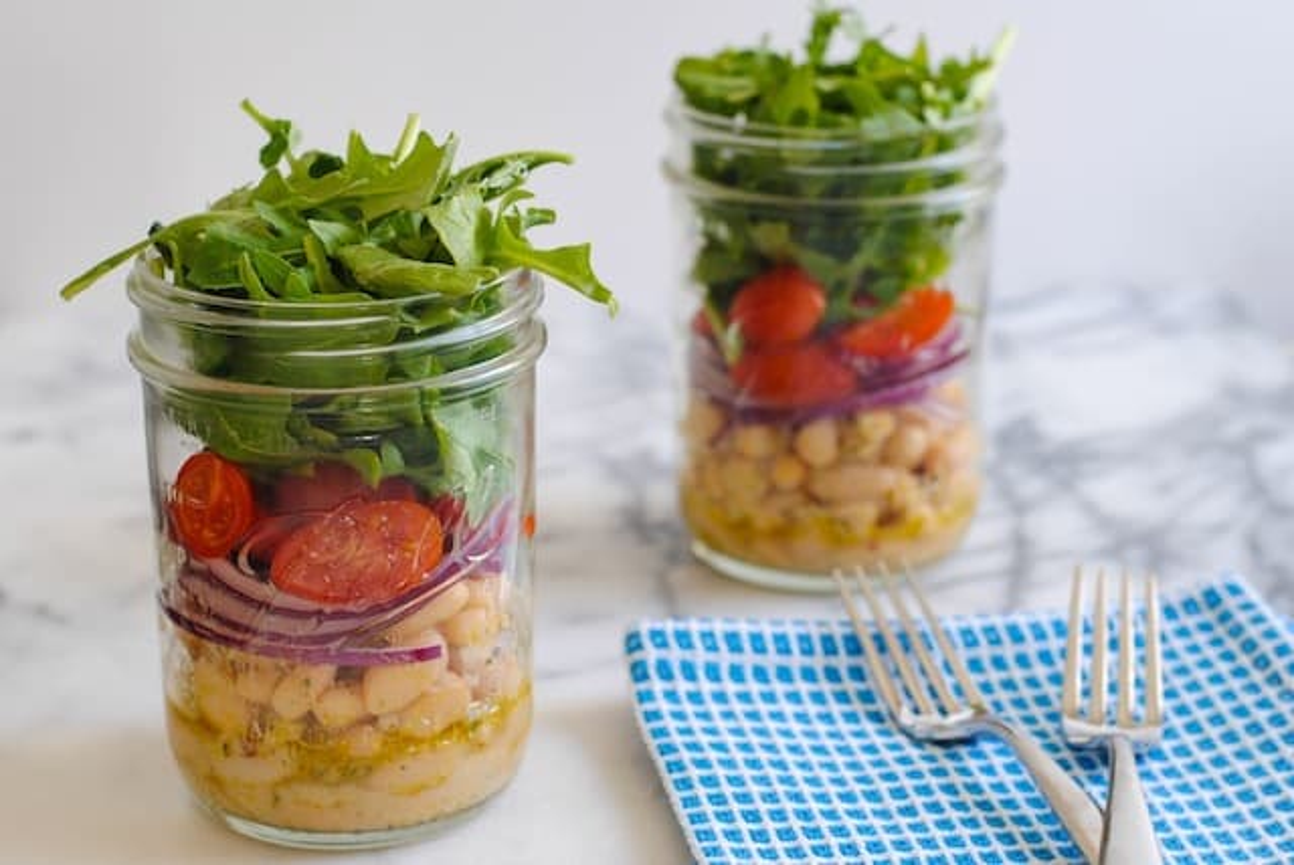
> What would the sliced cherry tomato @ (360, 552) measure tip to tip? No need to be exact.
4cm
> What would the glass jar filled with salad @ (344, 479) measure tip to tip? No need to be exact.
15cm
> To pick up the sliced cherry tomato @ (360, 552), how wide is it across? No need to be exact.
2cm
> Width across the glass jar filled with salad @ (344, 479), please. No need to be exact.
8cm
